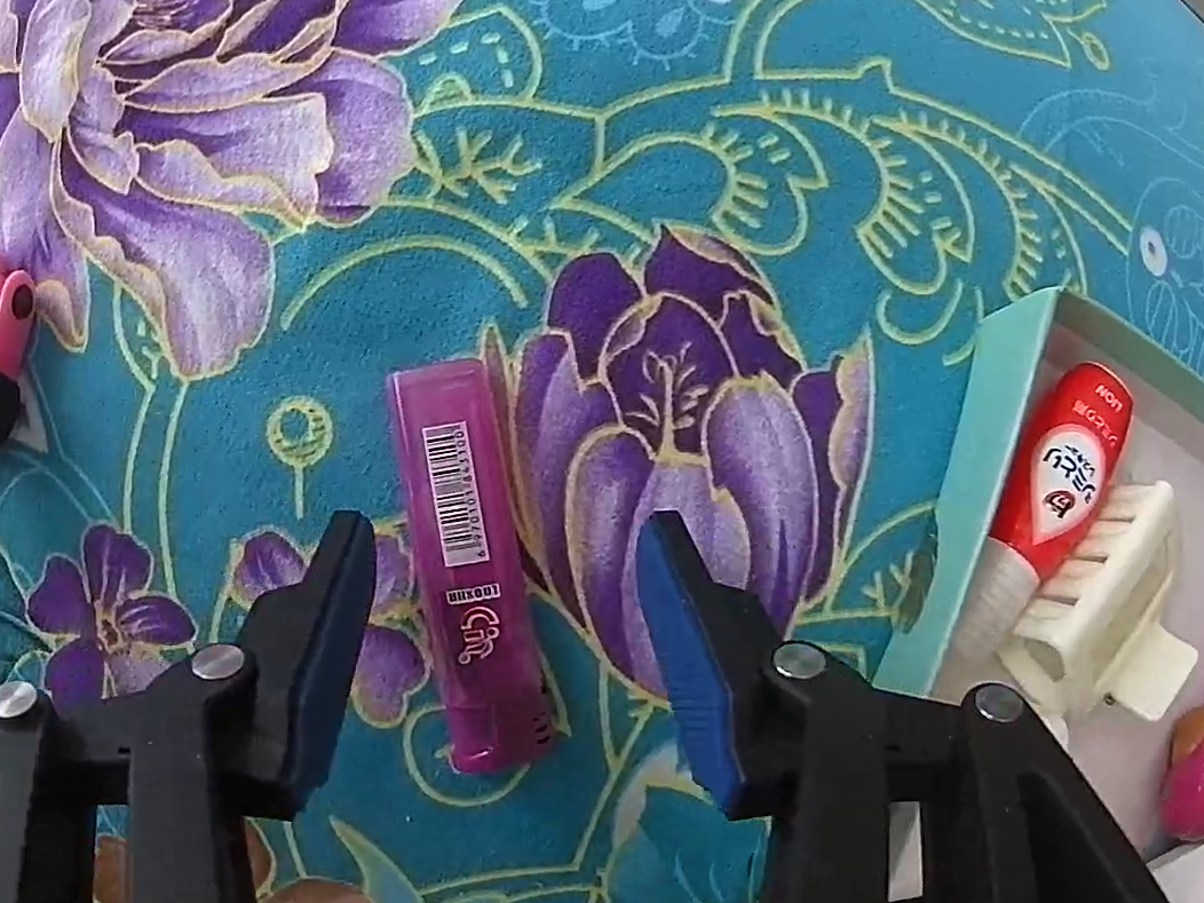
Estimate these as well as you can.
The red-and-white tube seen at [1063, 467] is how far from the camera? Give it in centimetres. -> About 11.4 centimetres from the camera.
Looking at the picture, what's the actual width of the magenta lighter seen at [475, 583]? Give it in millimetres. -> Around 19 millimetres, I'd say.
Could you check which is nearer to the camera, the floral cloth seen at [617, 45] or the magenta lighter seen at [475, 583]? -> The magenta lighter, I think.
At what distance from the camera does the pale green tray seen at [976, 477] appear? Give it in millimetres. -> Depth: 116 millimetres.
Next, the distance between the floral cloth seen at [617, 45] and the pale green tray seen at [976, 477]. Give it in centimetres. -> About 12.3 centimetres.
